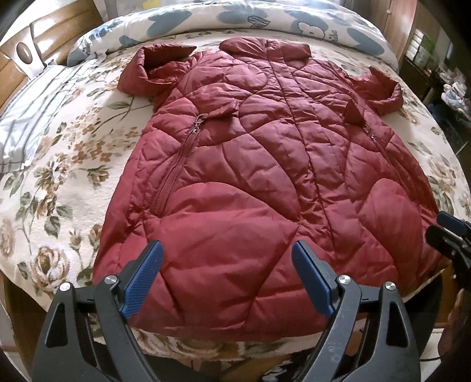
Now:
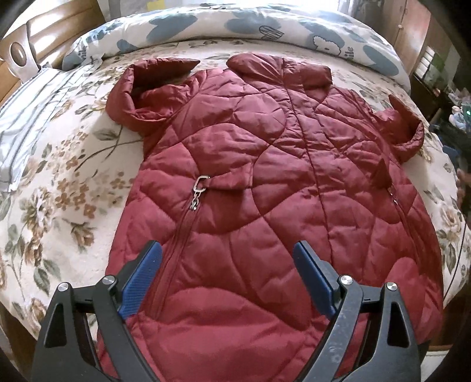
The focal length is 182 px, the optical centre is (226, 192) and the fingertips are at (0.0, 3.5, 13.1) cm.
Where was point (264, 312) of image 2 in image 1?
[254, 199]
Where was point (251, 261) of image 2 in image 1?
[240, 158]
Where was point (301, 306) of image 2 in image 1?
[288, 195]
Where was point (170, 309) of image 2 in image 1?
[173, 202]
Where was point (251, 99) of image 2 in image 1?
[239, 67]
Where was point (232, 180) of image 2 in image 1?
[223, 109]
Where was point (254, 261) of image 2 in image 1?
[242, 158]
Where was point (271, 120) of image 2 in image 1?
[254, 79]
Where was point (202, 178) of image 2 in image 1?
[201, 115]
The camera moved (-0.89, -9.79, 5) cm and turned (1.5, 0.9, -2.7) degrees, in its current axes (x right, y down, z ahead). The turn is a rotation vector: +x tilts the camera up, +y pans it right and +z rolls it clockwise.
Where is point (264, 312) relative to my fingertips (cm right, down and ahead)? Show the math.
In image 1: (254, 199)
Lens distortion: too large to triangulate
Estimated depth ≈ 13.8 cm
Right of the camera ≈ 3.5 cm
Down from the camera ≈ 11.0 cm
Offset = (right, down, depth) − fingertips = (3.5, 11.0, 13.8) − (0.0, 3.5, 13.1) = (3.5, 7.5, 0.7) cm
Would closing now pinch that exact spot? no
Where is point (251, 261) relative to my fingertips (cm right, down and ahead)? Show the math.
In image 1: (240, 158)
Lens distortion: small
With the camera's turn undone = (240, 158) rotated by (-1.5, -0.9, 2.7) degrees = (239, 164)
Disparity in y = 164 − 261 = -97 px
Pixels from centre = 164 − 192 = -28 px
Depth = (focal length × move down − pixels from centre × move ahead) ÷ disparity = (182 × (-9.79) − (-28) × 5) ÷ (-97) = (-1781.78 − (-140)) ÷ (-97) = -1641.78 ÷ (-97) = 16.9 cm
Right of the camera ≈ 2.4 cm
Down from the camera ≈ 6.7 cm
Offset = (right, down, depth) − fingertips = (2.4, 6.7, 16.9) − (0.0, 3.5, 13.1) = (2.4, 3.2, 3.8) cm
Would closing now pinch that exact spot? no
